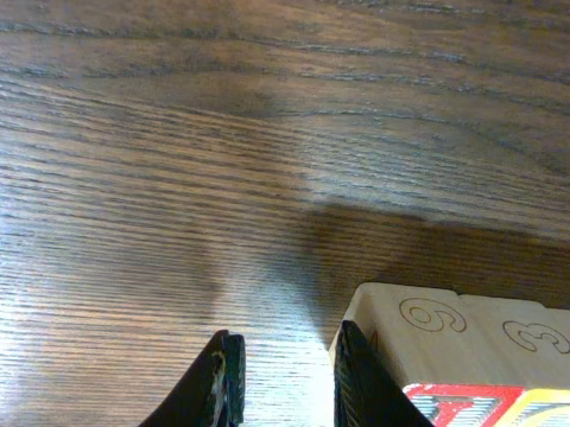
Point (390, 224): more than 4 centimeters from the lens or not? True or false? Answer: True
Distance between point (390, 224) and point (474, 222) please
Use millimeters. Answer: Approximately 22 millimeters.
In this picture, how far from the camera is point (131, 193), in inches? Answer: Its depth is about 3.1 inches.
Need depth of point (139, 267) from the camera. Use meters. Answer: Roughly 0.089 meters.
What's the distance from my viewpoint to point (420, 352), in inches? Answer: Point (420, 352) sits about 3.4 inches away.
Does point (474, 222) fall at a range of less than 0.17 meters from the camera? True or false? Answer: True
